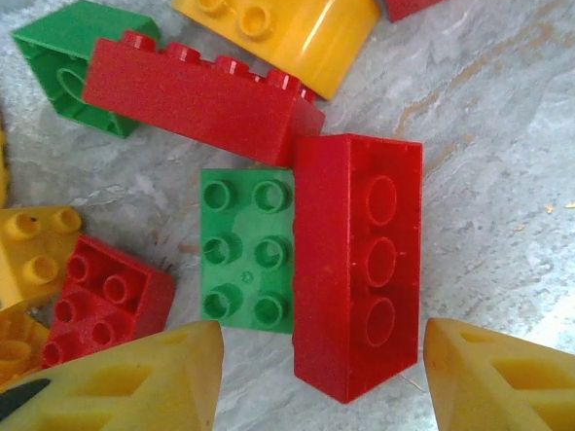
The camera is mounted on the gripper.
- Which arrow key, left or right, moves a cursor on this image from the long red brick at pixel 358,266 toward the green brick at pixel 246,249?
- Left.
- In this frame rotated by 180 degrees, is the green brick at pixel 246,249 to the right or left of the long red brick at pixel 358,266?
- Right.
